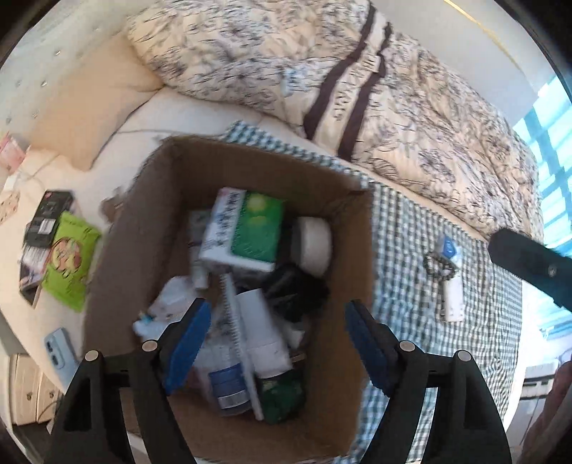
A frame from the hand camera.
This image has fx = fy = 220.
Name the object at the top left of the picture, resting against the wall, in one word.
Pillow
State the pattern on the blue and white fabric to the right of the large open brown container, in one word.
Checkered
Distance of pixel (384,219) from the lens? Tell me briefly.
Approximately 15.0 inches.
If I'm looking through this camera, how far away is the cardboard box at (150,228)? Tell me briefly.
Close to 8.0 inches.
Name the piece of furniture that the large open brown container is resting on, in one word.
Bed
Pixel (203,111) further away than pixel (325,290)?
yes
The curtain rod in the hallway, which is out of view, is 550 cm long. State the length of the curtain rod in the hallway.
The curtain rod in the hallway is 550 cm long.
